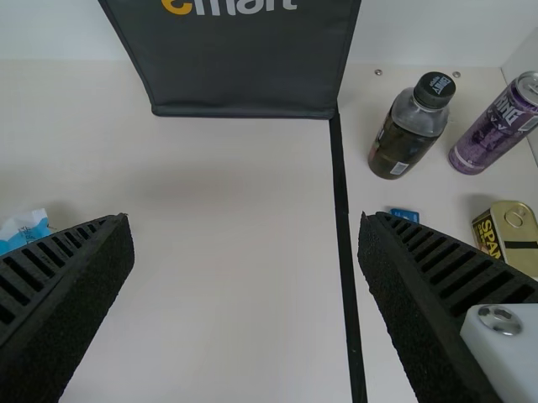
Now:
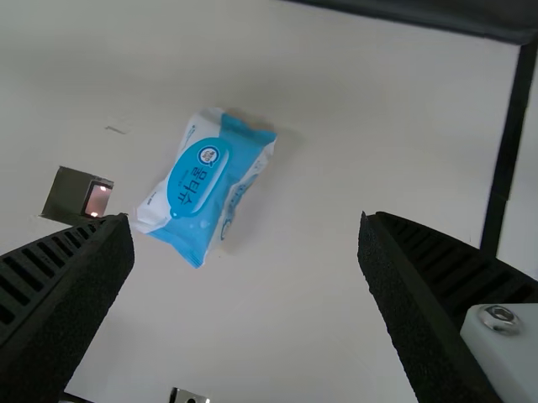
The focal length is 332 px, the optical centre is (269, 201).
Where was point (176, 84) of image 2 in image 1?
[96, 184]
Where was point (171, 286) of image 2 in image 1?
[107, 342]
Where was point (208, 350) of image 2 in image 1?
[148, 388]
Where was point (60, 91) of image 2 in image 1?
out of view
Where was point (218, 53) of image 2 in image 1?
[126, 157]
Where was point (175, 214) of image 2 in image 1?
hidden
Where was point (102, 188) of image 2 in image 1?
hidden
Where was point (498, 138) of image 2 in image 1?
[331, 176]
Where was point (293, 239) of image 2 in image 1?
[204, 277]
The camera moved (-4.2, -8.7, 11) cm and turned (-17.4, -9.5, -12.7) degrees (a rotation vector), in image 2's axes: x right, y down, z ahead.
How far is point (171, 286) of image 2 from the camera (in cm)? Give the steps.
Match in image 1: (107, 342)
Lens distortion: small
With the camera's turn undone = (107, 342) rotated by (17.4, 9.5, 12.7) degrees = (165, 201)
Disparity in y = 201 − 286 = -85 px
Pixels from centre = 201 − 201 = 0 px
Depth = (focal length × move down − pixels from centre × move ahead) ÷ disparity = (332 × (-8.7) − 0 × 11) ÷ (-85) = (-2888.4 − 0) ÷ (-85) = -2888.4 ÷ (-85) = 34.0 cm
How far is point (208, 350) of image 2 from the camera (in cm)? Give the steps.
Match in image 1: (148, 388)
Lens distortion: small
With the camera's turn undone = (148, 388) rotated by (17.4, 9.5, 12.7) degrees = (194, 246)
Disparity in y = 246 − 350 = -104 px
Pixels from centre = 246 − 201 = 45 px
Depth = (focal length × move down − pixels from centre × move ahead) ÷ disparity = (332 × (-8.7) − 45 × 11) ÷ (-104) = (-2888.4 − 495) ÷ (-104) = -3383.4 ÷ (-104) = 32.5 cm
